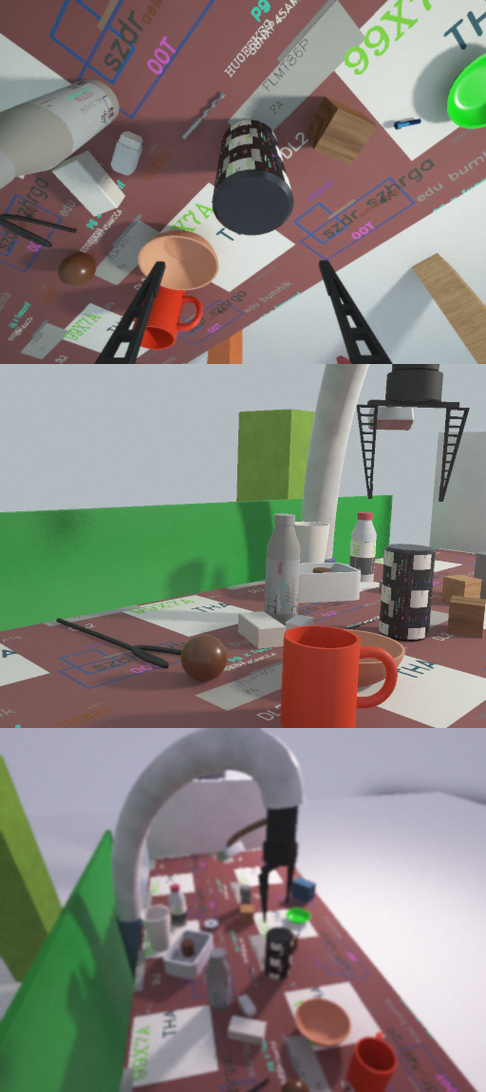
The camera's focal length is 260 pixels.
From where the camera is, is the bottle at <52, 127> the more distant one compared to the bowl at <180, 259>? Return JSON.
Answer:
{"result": false}
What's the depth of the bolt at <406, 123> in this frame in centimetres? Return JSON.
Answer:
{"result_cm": 29.1}
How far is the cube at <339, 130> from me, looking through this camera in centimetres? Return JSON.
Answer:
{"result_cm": 25.5}
